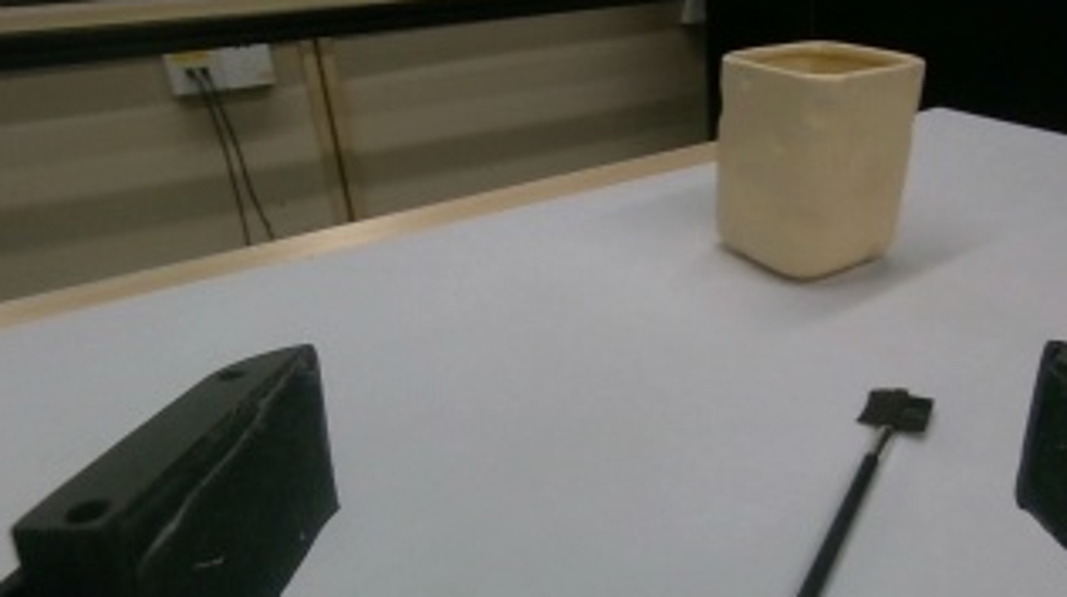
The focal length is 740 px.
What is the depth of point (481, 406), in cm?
30.8
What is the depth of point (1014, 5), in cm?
101.1
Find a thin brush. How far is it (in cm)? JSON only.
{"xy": [825, 554], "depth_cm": 22.8}
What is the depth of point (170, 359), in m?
0.35
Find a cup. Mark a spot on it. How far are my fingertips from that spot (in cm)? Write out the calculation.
Where the fingertips would meet: pixel (661, 373), depth ~ 11.4 cm
Cup: pixel (815, 160), depth ~ 35.6 cm
Forward = object depth - fingertip depth = 35.6 - 11.4 = 24.2 cm
Right of the fingertips ~ 9.6 cm
Down from the fingertips ~ -8.8 cm
Total distance = sqrt(forward**2 + right**2 + down**2) = sqrt(24.2**2 + 9.6**2 + (-8.8)**2) = 27.5 cm
